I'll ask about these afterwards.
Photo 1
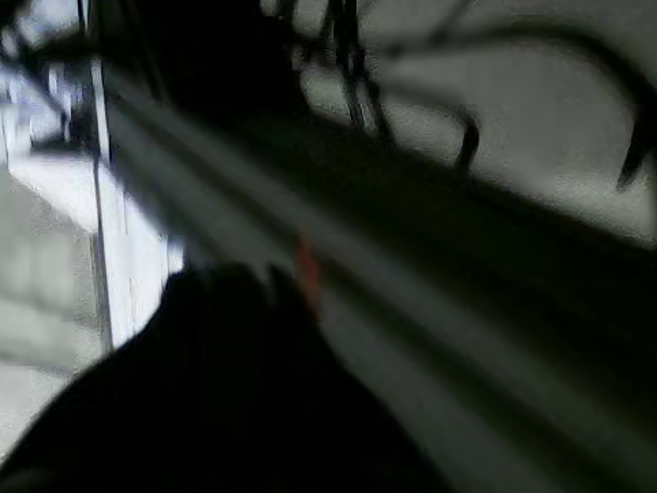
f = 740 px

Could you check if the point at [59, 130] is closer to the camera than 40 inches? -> Yes.
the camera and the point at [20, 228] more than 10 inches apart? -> Yes.
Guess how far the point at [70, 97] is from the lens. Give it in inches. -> 19.5
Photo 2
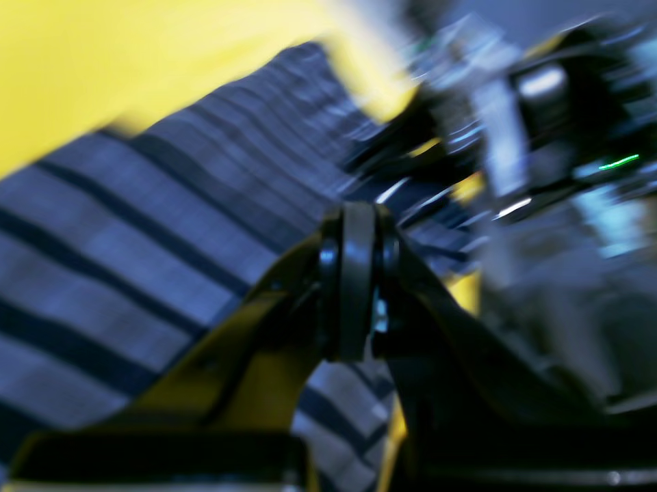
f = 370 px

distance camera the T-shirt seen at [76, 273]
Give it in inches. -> 5.4
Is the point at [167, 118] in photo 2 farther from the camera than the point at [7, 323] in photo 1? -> No.
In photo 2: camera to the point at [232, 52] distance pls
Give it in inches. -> 10.7
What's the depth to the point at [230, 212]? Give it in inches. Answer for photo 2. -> 7.6
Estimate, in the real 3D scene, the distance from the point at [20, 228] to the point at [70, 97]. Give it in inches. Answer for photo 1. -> 5.2
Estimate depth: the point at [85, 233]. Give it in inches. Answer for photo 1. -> 23.3
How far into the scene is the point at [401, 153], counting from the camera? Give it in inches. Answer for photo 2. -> 10.6
